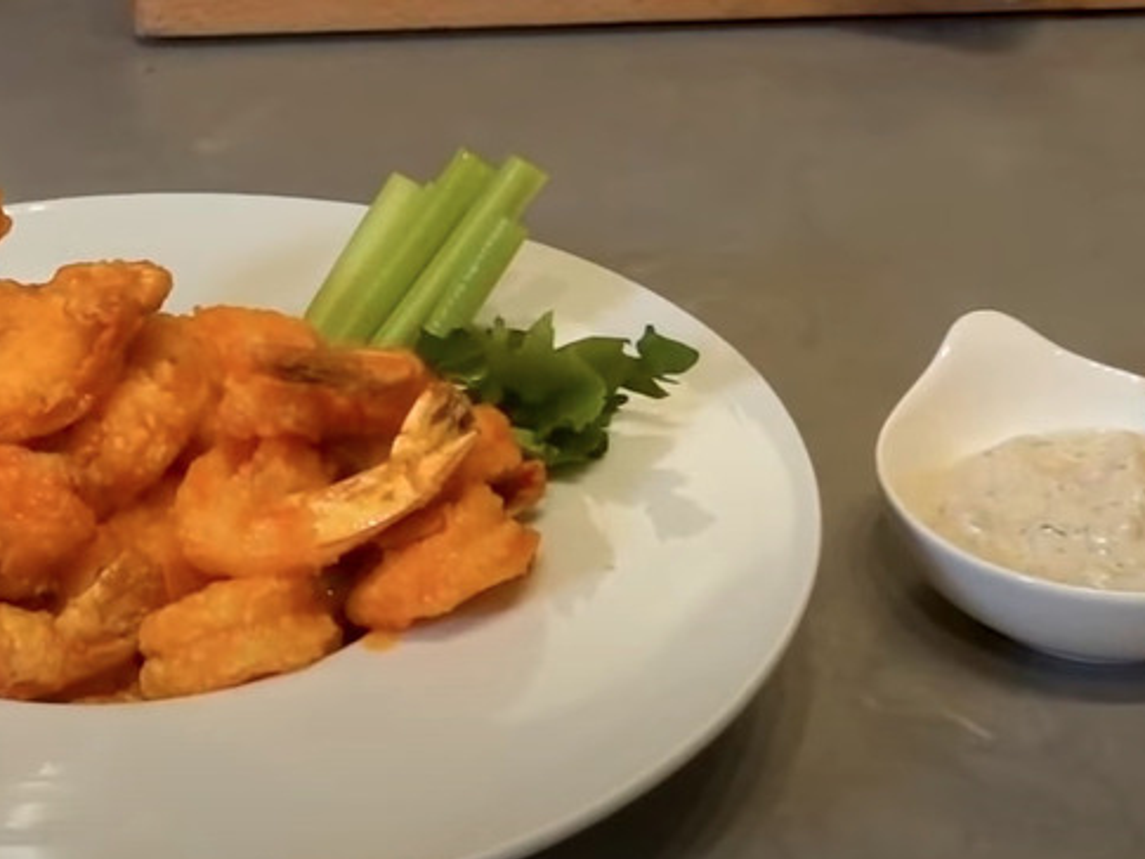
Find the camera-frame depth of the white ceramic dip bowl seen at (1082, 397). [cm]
66.3 cm.
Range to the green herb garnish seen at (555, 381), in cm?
62.2 cm.
